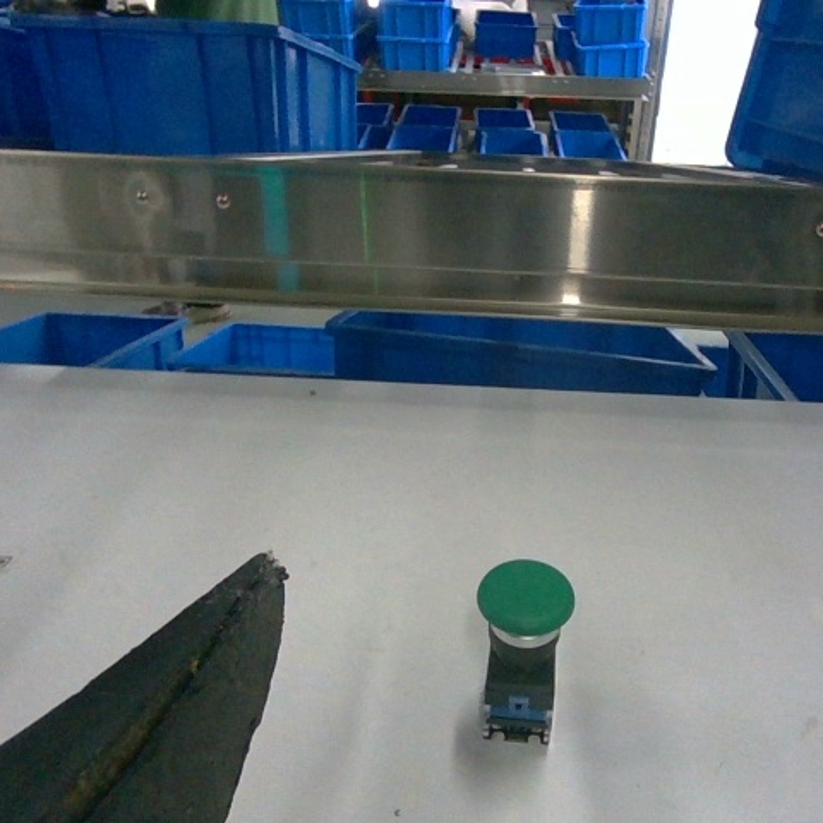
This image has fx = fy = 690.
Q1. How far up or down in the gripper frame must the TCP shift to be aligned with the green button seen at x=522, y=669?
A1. down: 14.7 cm

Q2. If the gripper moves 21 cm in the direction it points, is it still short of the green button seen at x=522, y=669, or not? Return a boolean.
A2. false

